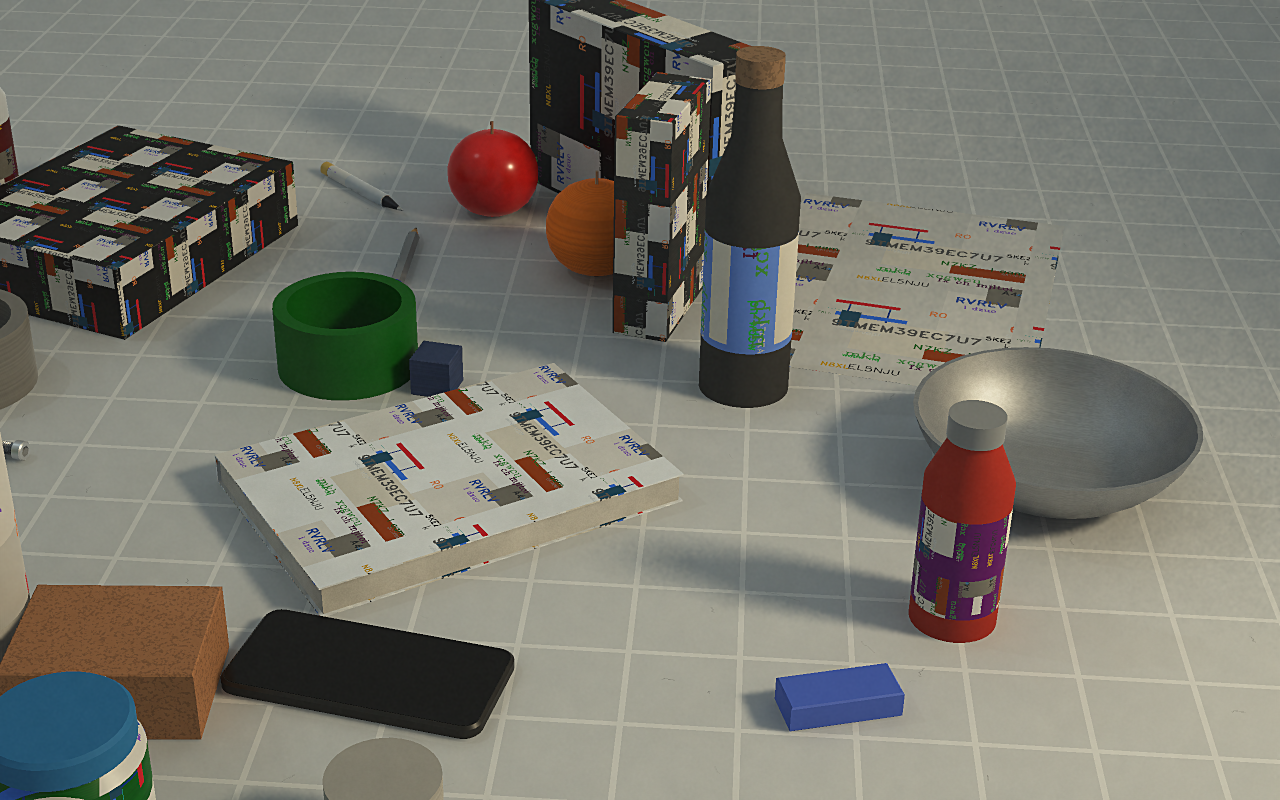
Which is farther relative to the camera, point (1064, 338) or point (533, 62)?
point (533, 62)

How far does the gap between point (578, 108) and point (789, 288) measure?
1.131ft

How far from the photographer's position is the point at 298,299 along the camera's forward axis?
123.1 centimetres

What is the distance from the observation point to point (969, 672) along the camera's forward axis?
960mm

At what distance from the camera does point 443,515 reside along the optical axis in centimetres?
104.5

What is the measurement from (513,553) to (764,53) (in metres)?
0.339

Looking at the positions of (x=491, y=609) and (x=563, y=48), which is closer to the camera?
(x=491, y=609)

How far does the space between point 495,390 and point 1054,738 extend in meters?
0.432

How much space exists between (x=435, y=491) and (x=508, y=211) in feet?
1.384

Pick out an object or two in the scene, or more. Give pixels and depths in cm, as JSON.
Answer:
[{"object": "block", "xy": [839, 697], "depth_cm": 91.6}, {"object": "bowl", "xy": [1070, 426], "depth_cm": 116.3}]

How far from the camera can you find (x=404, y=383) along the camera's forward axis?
121.6cm

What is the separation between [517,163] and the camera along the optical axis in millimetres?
1418

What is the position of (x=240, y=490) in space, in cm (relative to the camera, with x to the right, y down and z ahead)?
(-23.5, 5.3, 107.5)

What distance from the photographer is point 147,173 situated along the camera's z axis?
4.520 feet

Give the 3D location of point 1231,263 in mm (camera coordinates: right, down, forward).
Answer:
(455, -105, 1404)

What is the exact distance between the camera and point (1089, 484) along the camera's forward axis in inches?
43.93

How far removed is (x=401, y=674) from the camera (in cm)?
93.7

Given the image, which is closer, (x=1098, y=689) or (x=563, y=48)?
(x=1098, y=689)
